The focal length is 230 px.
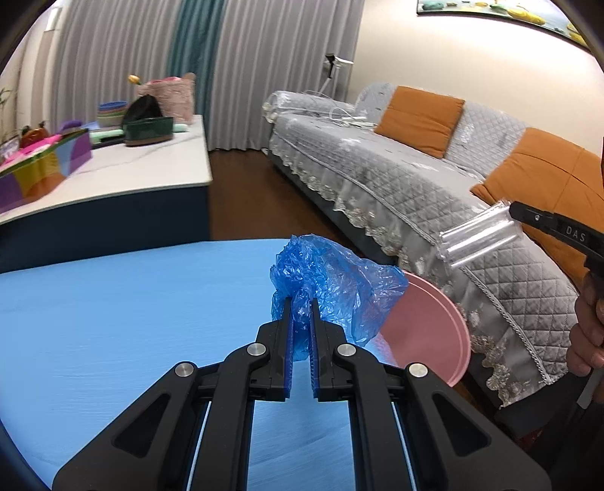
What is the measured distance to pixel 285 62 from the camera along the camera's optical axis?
162.6cm

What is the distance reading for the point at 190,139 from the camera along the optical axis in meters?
0.49

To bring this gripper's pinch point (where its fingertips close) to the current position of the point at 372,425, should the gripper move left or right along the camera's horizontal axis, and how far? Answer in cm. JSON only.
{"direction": "right", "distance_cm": 1.7}

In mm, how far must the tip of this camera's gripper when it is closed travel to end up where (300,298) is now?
14

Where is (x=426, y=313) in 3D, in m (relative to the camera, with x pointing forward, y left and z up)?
(0.393, -0.242, -0.131)

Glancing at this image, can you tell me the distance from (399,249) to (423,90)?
1117 mm

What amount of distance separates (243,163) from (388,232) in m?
1.38

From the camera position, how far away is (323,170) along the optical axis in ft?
3.21

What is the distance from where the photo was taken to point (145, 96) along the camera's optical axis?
0.47 meters

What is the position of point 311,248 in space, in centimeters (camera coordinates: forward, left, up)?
(14.5, -0.6, -0.1)

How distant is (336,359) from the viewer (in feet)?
0.23

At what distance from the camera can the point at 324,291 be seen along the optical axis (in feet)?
0.41

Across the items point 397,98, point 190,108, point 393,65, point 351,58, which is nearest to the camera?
point 190,108

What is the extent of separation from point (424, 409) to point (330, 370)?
0.03 m

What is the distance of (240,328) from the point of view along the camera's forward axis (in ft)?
0.75

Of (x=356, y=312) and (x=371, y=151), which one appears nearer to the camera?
(x=356, y=312)

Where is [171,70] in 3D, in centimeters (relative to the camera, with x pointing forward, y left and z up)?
(125.1, 106.7, 143.0)

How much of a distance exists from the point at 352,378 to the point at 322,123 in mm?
1328

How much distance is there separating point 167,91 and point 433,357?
3.363 ft

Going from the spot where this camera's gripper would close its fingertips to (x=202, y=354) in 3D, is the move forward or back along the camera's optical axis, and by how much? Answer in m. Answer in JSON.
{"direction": "forward", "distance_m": 0.062}

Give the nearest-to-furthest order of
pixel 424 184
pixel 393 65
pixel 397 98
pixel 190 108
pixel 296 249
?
pixel 296 249 < pixel 424 184 < pixel 190 108 < pixel 397 98 < pixel 393 65

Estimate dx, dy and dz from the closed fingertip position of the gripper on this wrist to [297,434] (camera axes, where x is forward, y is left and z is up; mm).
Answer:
(16, 4, -121)

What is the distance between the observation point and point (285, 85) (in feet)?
5.84

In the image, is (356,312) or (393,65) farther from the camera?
(393,65)

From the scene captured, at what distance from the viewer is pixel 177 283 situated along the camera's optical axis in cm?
25.6

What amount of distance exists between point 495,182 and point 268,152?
153.1 cm

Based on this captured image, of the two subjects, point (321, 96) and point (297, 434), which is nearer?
point (297, 434)
